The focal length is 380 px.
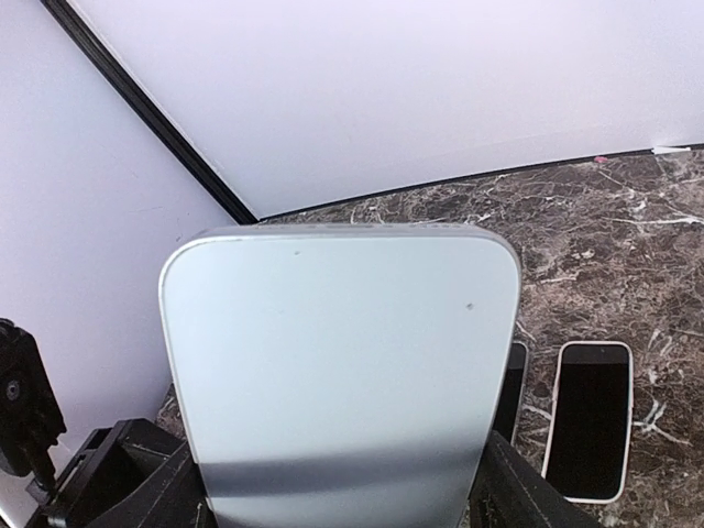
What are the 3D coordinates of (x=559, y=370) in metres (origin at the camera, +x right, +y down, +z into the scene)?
(0.204, 0.099, 0.305)

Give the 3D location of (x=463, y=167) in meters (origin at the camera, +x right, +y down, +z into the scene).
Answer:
(0.200, -0.160, 0.586)

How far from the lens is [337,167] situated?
2.223 feet

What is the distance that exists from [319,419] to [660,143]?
0.621 metres

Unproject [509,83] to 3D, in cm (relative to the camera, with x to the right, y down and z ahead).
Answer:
(23.2, -25.1, 44.4)

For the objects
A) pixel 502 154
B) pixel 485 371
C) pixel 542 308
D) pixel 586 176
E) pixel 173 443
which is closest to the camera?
pixel 485 371

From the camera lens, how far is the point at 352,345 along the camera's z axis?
69 millimetres

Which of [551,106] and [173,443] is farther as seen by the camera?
[551,106]

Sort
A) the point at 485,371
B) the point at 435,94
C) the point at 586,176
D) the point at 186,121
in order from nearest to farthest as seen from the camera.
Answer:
the point at 485,371
the point at 586,176
the point at 435,94
the point at 186,121

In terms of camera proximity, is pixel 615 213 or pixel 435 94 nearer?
pixel 615 213

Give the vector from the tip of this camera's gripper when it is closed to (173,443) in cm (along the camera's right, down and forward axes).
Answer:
(-7.7, 2.9, 5.3)

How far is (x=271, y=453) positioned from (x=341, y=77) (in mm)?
555

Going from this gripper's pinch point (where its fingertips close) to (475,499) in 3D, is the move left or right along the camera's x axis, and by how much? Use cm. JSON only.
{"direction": "right", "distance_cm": 3.7}

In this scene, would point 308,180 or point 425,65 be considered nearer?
point 425,65

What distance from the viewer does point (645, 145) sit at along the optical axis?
419 millimetres

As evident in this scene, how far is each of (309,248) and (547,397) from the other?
1.124 ft

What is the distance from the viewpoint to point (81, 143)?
56.3cm

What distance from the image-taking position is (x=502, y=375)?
0.074 metres

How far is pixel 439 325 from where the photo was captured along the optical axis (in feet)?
0.227

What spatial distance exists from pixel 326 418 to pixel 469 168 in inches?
23.05

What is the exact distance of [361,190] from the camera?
0.705 metres

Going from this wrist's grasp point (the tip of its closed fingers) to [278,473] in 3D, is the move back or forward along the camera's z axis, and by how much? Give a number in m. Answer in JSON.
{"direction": "back", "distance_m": 0.017}

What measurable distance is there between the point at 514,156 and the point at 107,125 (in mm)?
740

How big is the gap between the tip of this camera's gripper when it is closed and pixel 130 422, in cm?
12.4

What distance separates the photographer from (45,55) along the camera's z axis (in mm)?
481

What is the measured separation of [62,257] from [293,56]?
1.675 feet

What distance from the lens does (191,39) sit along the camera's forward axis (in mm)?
526
